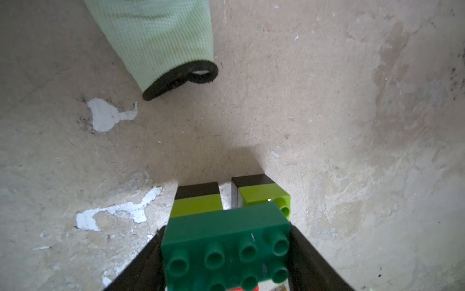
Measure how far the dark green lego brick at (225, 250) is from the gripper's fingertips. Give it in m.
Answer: Around 0.018 metres, I'd say.
